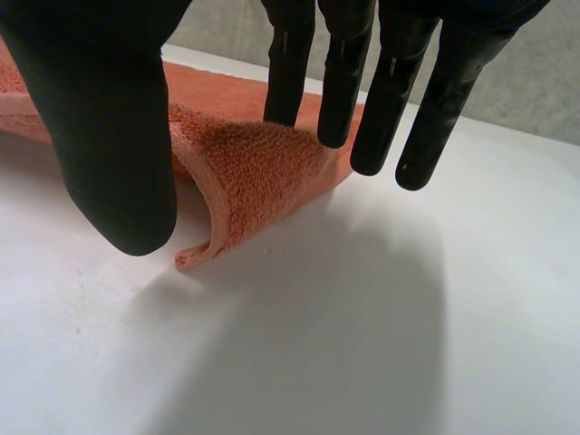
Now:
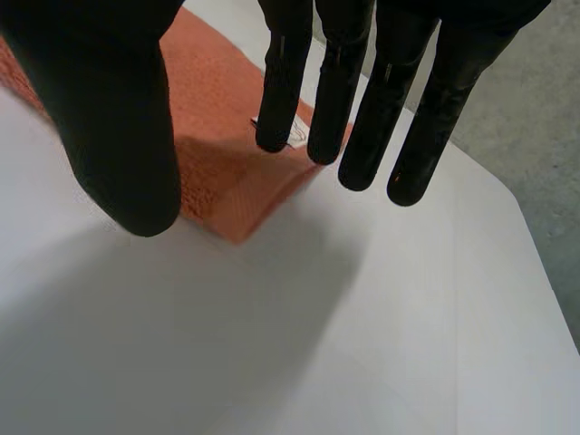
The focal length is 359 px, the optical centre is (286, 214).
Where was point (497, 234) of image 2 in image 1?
out of view
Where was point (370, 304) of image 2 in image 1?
out of view
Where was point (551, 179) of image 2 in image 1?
out of view
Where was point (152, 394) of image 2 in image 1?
out of view
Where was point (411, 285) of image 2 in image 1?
out of view
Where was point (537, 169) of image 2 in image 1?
out of view
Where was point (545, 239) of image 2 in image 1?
out of view
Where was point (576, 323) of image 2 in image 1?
out of view
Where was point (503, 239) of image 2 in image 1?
out of view
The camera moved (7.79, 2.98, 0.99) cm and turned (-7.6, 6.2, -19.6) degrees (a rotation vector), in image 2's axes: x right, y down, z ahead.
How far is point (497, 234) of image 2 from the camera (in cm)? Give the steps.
Same point in image 1: out of view, so can't triangulate
Depth ≈ 39.0 cm
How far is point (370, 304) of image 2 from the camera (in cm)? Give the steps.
Same point in image 1: out of view, so can't triangulate
Depth ≈ 20.7 cm
